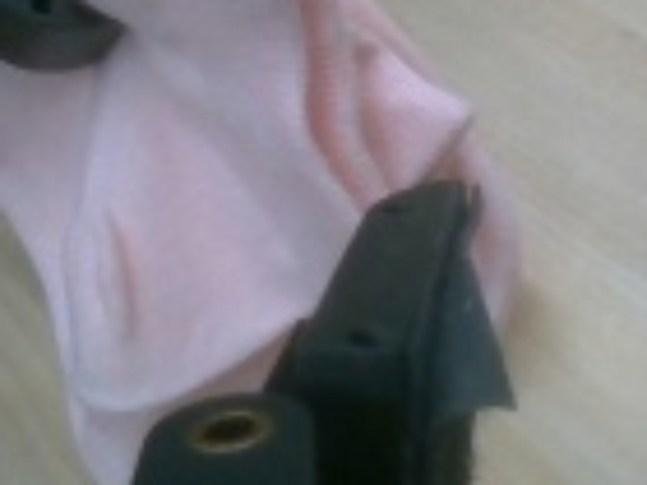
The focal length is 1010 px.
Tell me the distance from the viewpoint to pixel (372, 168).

~140 millimetres.

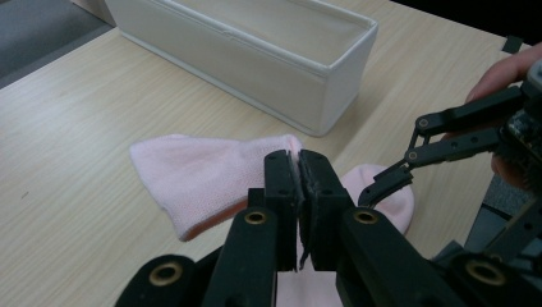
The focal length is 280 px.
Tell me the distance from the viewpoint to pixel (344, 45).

~336 millimetres.

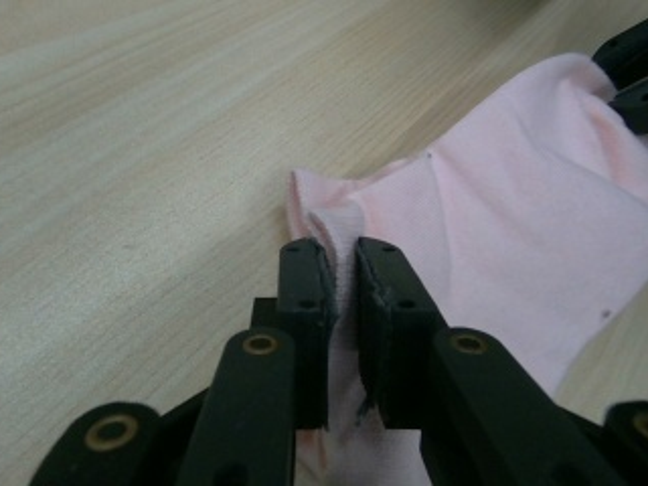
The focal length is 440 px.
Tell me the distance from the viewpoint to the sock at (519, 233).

~135 millimetres.

